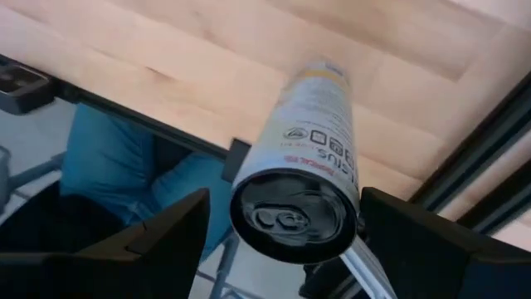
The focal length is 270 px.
Q: fingertip offset to the pale can seen at x=303, y=158 in gripper frame? No need to be exact.

0 cm right / 2 cm up / 0 cm back

